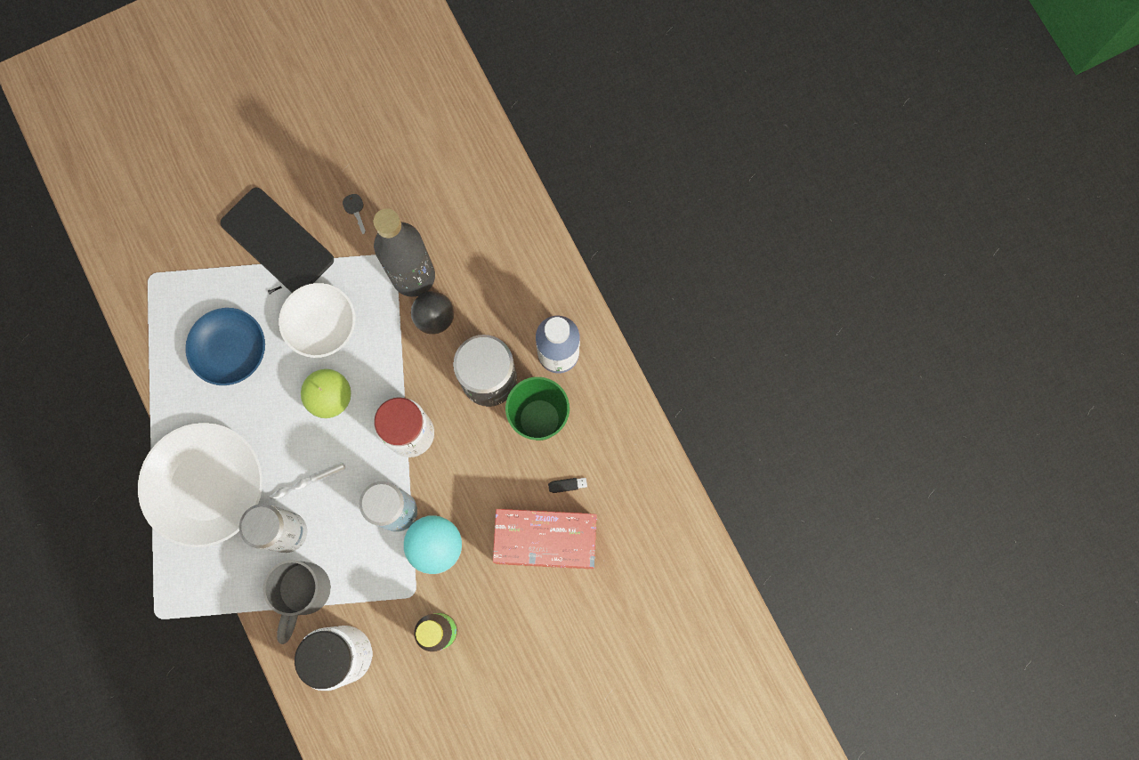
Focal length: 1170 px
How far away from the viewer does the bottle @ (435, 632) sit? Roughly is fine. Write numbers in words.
Five feet.

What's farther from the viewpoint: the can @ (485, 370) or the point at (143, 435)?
The point at (143, 435).

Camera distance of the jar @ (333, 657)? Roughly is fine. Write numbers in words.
Four feet.

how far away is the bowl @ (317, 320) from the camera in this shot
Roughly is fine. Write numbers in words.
Five feet.

